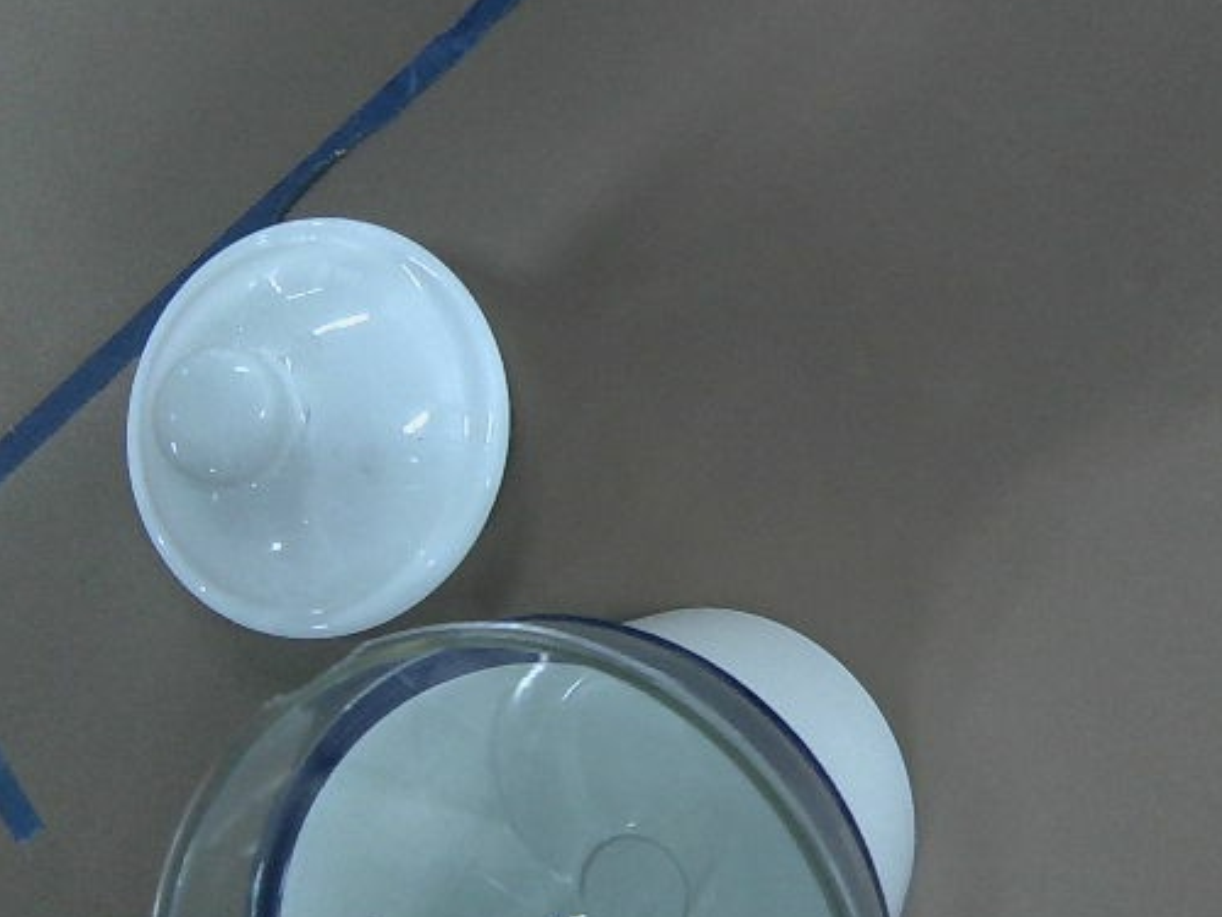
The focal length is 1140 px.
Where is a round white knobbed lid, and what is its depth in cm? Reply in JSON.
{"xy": [318, 424], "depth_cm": 26.8}
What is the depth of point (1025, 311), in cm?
26.5
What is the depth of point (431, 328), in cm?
27.8
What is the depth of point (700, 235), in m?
0.284
